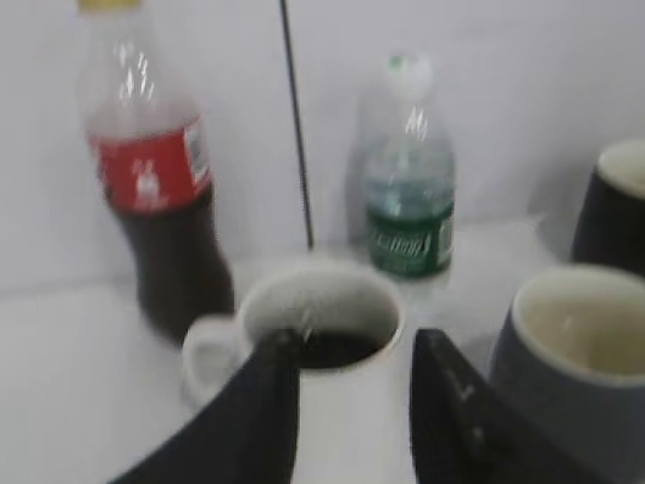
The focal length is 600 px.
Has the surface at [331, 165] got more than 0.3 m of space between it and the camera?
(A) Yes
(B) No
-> A
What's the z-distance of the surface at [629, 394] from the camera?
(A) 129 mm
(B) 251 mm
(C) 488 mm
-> B
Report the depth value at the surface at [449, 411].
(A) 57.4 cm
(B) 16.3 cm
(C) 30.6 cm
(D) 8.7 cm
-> D
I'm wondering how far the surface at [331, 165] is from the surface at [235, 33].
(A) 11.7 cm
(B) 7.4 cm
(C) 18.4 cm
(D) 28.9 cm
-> A
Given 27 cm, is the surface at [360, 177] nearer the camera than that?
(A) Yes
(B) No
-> B
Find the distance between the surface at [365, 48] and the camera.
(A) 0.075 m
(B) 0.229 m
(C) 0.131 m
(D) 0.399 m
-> D
